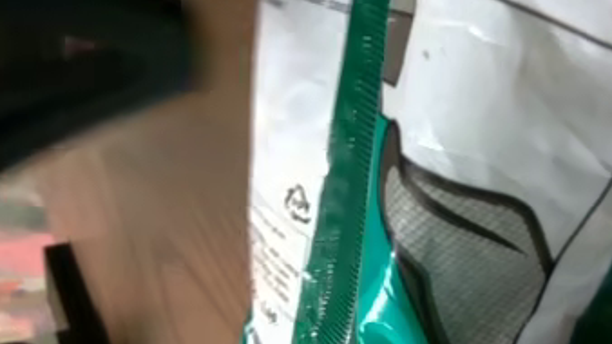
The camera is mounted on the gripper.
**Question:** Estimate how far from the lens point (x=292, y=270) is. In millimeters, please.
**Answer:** about 133 millimeters

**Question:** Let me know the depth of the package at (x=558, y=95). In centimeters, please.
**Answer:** about 5.8 centimeters

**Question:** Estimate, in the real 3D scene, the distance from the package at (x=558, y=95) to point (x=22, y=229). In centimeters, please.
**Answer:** about 103.7 centimeters

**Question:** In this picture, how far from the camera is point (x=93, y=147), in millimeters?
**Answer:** about 410 millimeters

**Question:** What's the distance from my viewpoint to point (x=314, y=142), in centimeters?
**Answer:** about 12.4 centimeters

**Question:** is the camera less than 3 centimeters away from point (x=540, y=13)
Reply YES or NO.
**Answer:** NO

